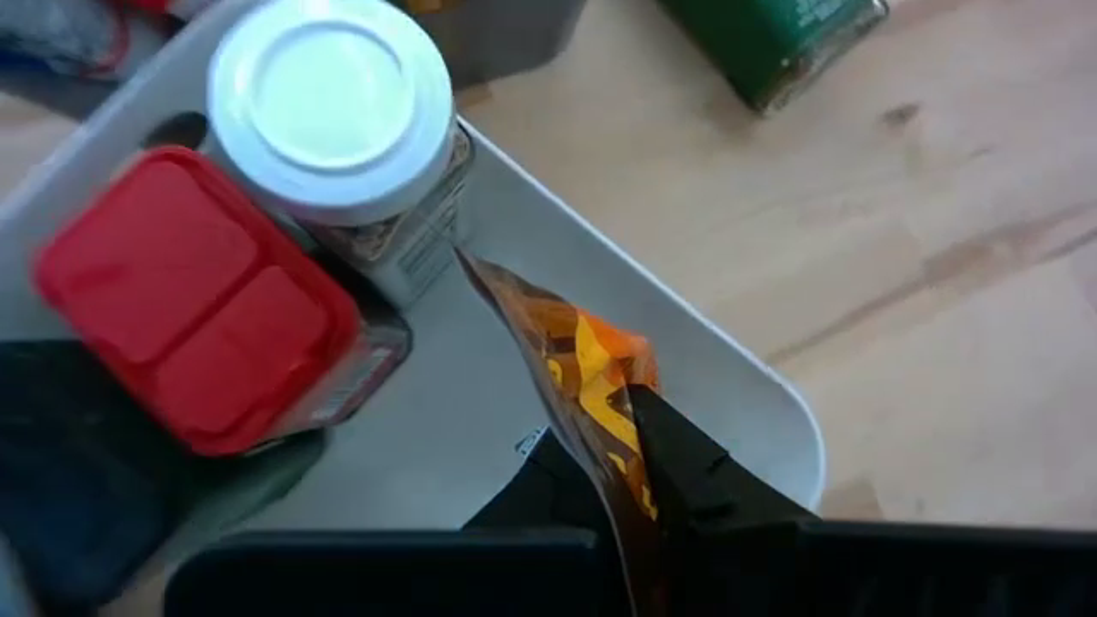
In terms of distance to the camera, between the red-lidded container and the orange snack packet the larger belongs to the red-lidded container.
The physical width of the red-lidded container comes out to 2.5 inches.
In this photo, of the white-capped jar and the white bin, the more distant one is the white bin.
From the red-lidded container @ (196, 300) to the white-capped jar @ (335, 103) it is 2.2 inches.
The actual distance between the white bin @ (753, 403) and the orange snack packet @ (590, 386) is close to 3.2 inches.
